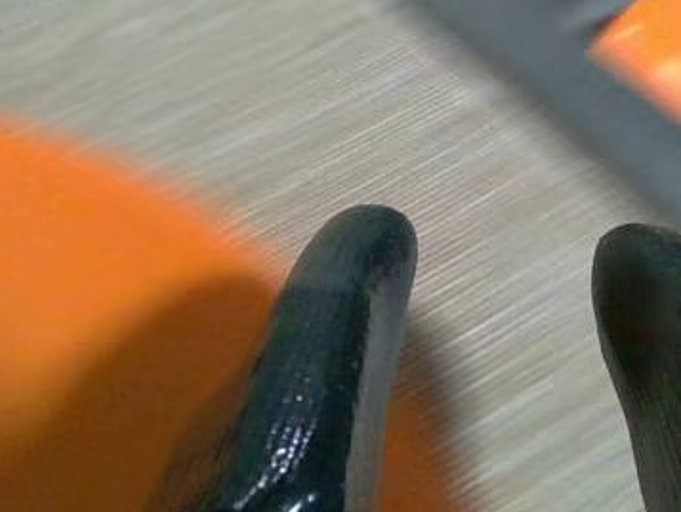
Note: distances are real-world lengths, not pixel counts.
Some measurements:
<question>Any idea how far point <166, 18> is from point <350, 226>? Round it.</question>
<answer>I get 14 centimetres.</answer>
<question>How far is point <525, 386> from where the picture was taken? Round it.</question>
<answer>Approximately 13 centimetres.</answer>
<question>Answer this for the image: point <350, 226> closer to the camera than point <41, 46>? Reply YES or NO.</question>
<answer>YES</answer>
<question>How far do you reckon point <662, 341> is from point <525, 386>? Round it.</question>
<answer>That's roughly 6 centimetres.</answer>
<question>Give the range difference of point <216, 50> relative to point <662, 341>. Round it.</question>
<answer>Point <216, 50> is 13 centimetres farther back.</answer>
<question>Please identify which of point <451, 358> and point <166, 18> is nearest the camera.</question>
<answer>Point <451, 358> sits closer.</answer>
